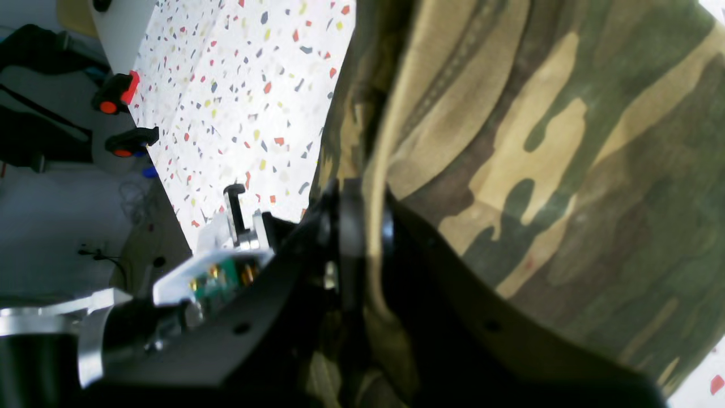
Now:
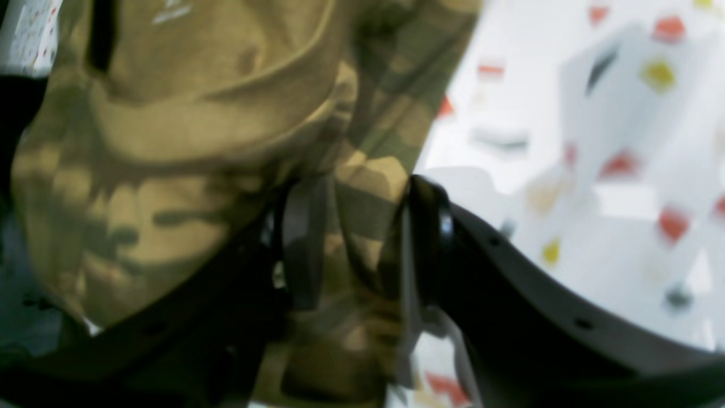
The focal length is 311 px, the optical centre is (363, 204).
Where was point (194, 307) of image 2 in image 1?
on the gripper
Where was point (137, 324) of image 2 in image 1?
on the gripper
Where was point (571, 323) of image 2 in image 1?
on the gripper
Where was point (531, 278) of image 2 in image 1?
on the gripper
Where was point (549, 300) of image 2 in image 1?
on the gripper
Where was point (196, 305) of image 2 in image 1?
on the gripper
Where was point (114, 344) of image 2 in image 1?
on the gripper
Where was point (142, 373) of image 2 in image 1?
on the gripper
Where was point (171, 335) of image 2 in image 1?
on the gripper
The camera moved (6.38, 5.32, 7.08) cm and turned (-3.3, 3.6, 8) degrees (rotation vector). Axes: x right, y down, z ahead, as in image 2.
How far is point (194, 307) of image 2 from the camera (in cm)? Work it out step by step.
In image 1: it moves with the camera, so can't triangulate
Depth ≈ 6.0 cm
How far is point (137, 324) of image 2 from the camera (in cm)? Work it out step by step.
In image 1: it moves with the camera, so can't triangulate
Depth ≈ 5.6 cm
